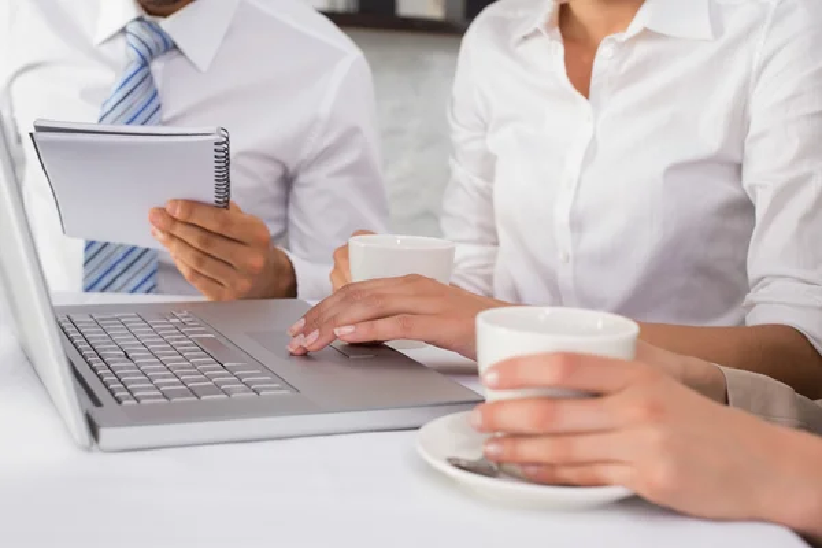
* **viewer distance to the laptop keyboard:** 1.40m
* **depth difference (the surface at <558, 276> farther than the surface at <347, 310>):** 0.50m
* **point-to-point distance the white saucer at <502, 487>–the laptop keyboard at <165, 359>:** 0.38m
